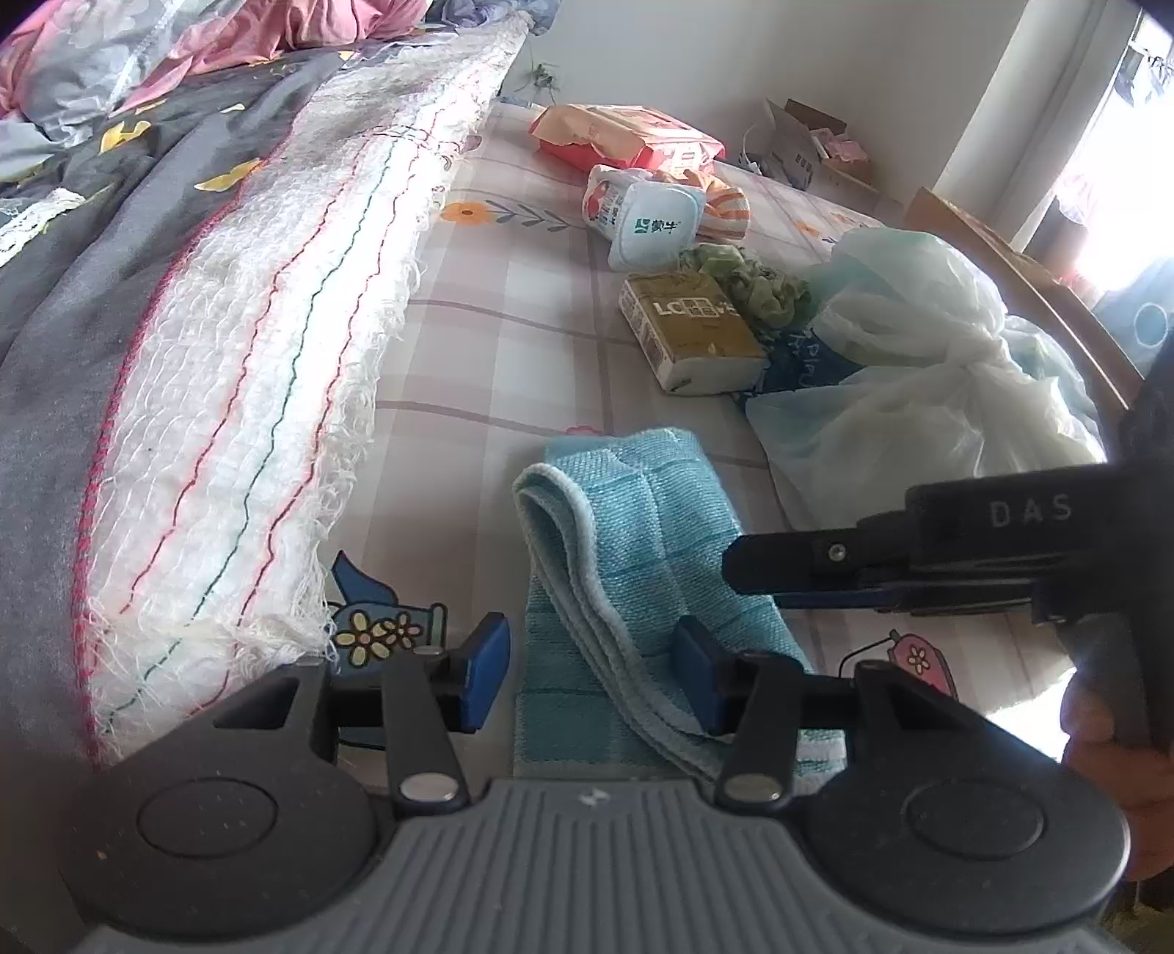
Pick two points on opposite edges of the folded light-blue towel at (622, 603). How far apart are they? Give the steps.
True span ≈ 8.0 cm
Edges: (527, 604), (774, 603)
Apparent span = √((774 − 527)² + (604 − 603)²) = 247 px
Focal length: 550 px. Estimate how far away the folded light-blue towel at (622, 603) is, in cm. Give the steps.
Distance from the camera = focal length × true span / apparent span = 550 × 8.0 / 247 = 17.8 cm
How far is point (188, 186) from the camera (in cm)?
20.8
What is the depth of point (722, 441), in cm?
25.6
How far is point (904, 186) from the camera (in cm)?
140.6
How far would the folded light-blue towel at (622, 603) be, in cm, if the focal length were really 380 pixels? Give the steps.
Distance from the camera = focal length × true span / apparent span = 380 × 8.0 / 247 = 12.3 cm
